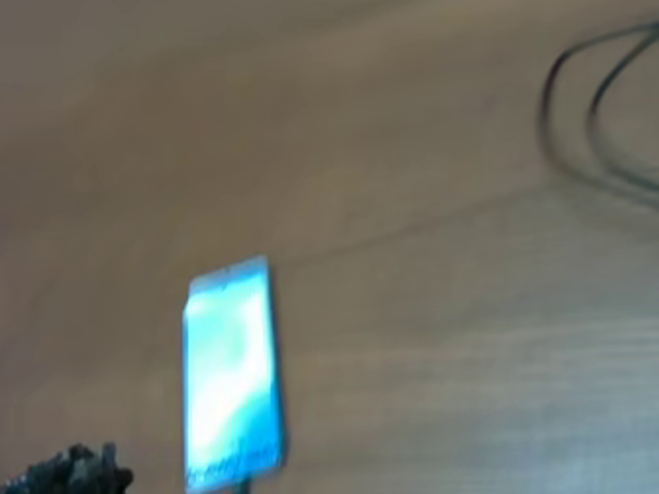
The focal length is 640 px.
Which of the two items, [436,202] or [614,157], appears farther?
[436,202]

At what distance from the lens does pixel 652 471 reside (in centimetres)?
33.9

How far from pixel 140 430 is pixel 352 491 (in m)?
0.184

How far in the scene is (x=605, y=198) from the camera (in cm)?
43.6

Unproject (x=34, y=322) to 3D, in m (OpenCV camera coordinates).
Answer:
(-0.259, 0.068, 0.617)

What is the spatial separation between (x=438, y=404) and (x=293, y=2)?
44.9 cm

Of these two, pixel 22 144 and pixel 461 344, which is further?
pixel 22 144

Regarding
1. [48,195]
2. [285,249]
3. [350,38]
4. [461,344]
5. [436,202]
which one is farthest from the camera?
[48,195]

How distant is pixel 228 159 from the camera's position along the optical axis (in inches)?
24.55

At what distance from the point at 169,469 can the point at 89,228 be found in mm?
275

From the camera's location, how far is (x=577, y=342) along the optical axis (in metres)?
0.394

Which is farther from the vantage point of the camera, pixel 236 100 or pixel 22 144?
pixel 22 144

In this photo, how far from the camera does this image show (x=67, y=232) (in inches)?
26.14

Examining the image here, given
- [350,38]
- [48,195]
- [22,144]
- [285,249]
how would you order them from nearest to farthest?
1. [285,249]
2. [350,38]
3. [48,195]
4. [22,144]

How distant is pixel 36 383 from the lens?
0.578 meters

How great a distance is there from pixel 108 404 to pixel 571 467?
35.9 centimetres

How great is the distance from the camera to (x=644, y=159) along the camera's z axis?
43.7 centimetres

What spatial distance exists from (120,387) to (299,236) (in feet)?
0.606

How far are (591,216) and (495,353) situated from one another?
122 mm

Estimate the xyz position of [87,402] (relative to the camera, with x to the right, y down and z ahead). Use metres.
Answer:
(-0.190, 0.125, 0.544)

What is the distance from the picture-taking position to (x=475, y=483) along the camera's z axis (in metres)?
0.380

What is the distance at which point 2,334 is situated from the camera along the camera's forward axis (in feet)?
2.056

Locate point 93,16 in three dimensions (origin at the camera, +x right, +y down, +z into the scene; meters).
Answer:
(-0.243, -0.242, 0.716)
